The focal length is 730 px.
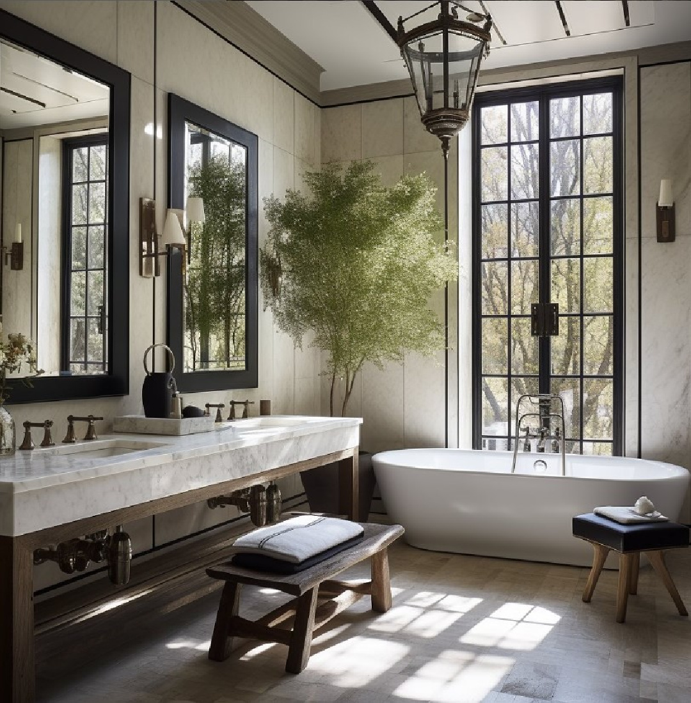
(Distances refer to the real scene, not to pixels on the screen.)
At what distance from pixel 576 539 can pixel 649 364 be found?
1380 mm

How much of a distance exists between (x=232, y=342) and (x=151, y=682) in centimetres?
202

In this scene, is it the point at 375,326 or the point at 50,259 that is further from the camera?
the point at 375,326

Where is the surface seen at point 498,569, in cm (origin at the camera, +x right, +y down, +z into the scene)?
(82, 116, 389)

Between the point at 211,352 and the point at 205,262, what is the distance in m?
0.48

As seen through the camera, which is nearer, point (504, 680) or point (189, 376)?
point (504, 680)

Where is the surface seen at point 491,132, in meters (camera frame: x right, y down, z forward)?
(1.05, -1.57, 5.24)

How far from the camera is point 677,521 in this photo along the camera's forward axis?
4.21m

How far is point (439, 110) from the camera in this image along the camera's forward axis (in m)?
2.54

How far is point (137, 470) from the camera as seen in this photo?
2.37 m

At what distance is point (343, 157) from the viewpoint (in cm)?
539

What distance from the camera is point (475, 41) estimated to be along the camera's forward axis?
239 centimetres

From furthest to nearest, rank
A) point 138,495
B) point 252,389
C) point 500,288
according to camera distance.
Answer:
point 500,288 > point 252,389 > point 138,495

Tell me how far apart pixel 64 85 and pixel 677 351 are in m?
3.75

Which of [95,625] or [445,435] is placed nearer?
[95,625]

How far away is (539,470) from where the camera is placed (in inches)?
183

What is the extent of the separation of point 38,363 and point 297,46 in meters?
2.88

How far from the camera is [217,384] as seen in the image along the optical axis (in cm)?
397

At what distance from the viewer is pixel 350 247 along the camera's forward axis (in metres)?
4.50

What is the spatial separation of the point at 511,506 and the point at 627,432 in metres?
1.18

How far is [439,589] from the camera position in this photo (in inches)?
140

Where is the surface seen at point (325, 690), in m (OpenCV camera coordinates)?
(-0.07, 1.12, 2.42)

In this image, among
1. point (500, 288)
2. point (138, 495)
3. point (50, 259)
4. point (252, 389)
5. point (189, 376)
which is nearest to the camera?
point (138, 495)
